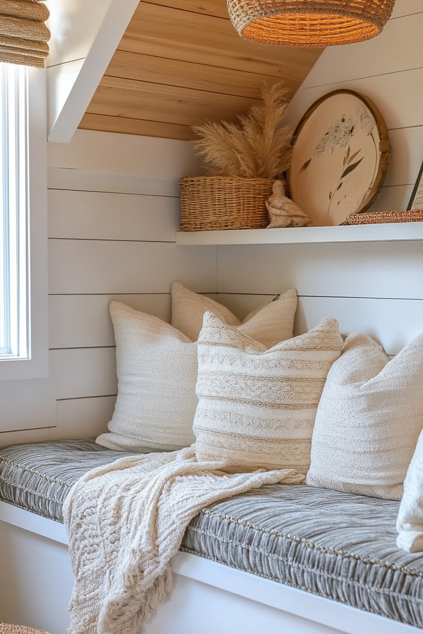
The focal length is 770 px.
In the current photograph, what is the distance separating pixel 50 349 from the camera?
2.57 meters

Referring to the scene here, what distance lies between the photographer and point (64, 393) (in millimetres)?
2619

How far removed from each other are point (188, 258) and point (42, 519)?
1.13 metres

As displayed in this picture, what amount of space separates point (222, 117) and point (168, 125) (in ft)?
0.71

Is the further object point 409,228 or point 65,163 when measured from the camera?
point 65,163

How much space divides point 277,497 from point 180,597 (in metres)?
0.33

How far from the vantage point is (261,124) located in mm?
2679

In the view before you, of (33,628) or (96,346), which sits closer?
(33,628)

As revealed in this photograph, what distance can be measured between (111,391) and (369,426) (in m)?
1.07

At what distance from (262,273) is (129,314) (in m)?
0.51

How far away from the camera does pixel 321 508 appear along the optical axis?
1837mm

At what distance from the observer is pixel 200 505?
5.95ft

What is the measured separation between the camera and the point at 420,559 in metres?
1.45

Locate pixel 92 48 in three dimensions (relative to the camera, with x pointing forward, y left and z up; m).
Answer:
(2.28, 0.35, 0.79)

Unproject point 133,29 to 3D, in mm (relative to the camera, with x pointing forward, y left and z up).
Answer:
(2378, 241, 889)

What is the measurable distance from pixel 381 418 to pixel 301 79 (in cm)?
134

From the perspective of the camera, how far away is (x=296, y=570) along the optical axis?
5.19ft

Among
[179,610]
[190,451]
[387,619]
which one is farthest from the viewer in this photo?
[190,451]

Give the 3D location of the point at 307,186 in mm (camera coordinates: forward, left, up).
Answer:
(2633, -328, 445)

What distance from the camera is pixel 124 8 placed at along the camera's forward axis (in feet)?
7.26

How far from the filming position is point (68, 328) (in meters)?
2.60

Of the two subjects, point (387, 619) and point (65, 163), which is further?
point (65, 163)

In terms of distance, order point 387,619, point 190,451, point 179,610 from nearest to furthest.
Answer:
point 387,619
point 179,610
point 190,451
